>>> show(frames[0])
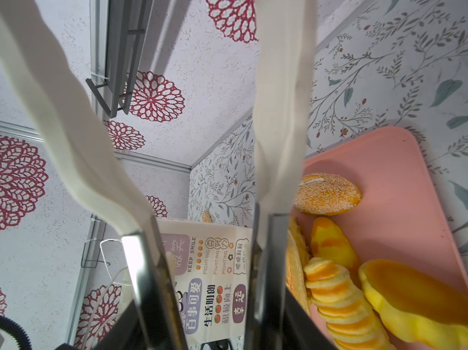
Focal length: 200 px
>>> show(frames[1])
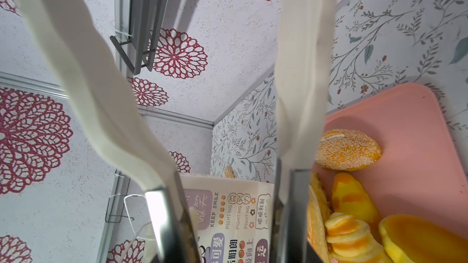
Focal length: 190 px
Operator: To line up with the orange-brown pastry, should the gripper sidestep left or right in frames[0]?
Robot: Right.
